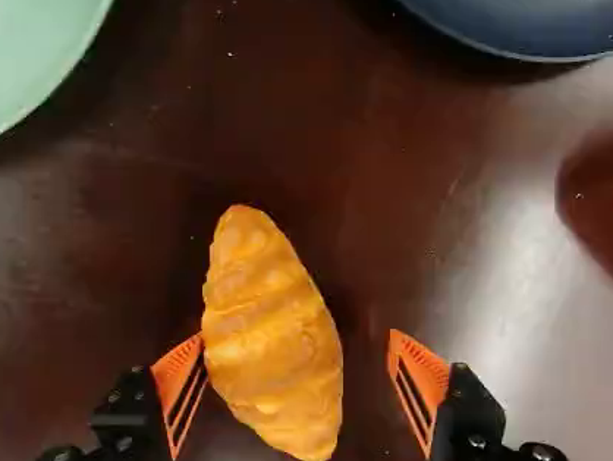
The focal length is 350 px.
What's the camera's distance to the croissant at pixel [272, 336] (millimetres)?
It's roughly 150 mm from the lens.

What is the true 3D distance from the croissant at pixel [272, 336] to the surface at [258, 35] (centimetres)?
roughly 14.3 cm

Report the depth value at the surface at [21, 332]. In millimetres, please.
Looks like 178 mm.

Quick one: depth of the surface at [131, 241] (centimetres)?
That's 18.2 cm.

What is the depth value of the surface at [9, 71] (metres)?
Its depth is about 0.161 m.

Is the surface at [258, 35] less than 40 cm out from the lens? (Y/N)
Y

